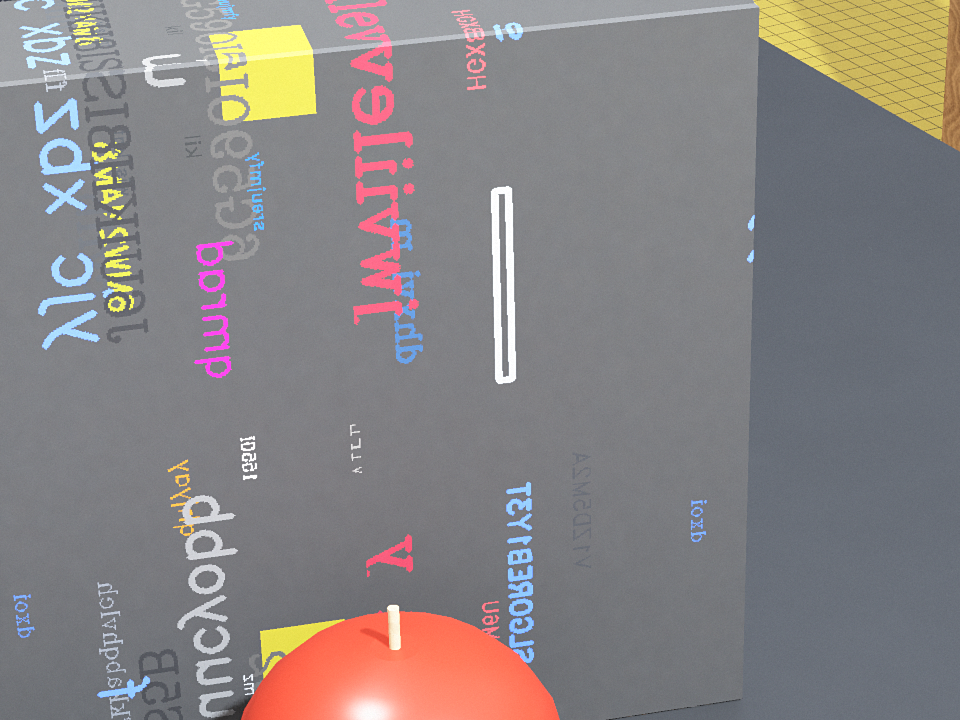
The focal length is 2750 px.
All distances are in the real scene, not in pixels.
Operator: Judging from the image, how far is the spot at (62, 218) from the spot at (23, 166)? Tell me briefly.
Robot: Close to 1.5 cm.
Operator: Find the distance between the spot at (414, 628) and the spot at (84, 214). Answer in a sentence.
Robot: My estimate is 11.7 cm.
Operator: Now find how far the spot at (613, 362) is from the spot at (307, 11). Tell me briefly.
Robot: About 11.1 cm apart.
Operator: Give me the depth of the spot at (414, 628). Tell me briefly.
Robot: Close to 61.2 cm.
